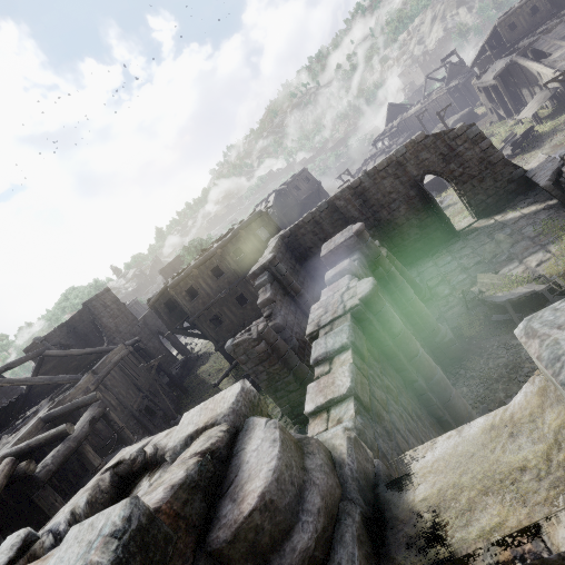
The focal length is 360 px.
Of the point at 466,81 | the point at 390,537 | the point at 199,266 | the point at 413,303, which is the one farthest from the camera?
the point at 466,81

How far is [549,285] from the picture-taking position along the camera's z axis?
11.7 meters

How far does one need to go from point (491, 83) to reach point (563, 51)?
6386mm

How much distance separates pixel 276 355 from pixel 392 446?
8.77 meters

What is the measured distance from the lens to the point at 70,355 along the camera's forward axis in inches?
963

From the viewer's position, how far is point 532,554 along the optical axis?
1.53 meters

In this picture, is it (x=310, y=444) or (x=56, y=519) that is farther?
(x=56, y=519)

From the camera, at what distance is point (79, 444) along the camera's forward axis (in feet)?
43.7

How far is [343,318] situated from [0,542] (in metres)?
10.1

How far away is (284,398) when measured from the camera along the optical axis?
45.5 feet

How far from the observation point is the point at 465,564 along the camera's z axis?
1.66m

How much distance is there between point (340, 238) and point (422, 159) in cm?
1085

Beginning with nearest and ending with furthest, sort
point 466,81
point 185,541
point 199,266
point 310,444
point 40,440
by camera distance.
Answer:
point 185,541, point 310,444, point 40,440, point 199,266, point 466,81

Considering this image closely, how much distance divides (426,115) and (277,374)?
60540mm

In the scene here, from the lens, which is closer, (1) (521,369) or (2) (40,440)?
(1) (521,369)

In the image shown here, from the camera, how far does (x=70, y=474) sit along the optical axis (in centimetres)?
1506

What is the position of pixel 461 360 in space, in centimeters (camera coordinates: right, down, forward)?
(596, 258, 1201)

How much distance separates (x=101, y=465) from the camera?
13.6 metres

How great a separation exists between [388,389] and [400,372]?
1.20 metres

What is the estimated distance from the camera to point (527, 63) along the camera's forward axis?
30.7 meters

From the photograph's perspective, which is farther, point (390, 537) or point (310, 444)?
point (310, 444)

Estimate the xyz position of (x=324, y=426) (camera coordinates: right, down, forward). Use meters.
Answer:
(0.53, 1.79, 4.62)

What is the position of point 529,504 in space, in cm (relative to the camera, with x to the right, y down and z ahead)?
(105, 93, 156)
